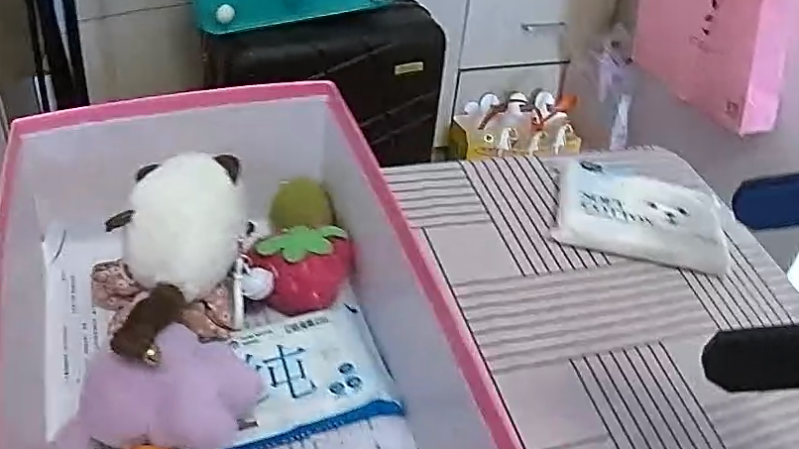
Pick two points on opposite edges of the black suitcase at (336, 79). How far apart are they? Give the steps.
Actual size ≈ 35.8 cm
Endpoints: (204, 79), (440, 79)
Size in the image = 440 − 204 = 236 px
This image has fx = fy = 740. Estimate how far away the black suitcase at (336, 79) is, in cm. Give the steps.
Distance = focal length × actual size ÷ size in the image = 740 × 35.8 ÷ 236 = 112.3 cm
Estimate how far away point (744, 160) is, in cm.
111.7
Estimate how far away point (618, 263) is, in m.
0.52
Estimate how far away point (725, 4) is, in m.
1.00
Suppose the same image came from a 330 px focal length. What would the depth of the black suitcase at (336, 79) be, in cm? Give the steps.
Distance = focal length × actual size ÷ size in the image = 330 × 35.8 ÷ 236 = 50.1 cm
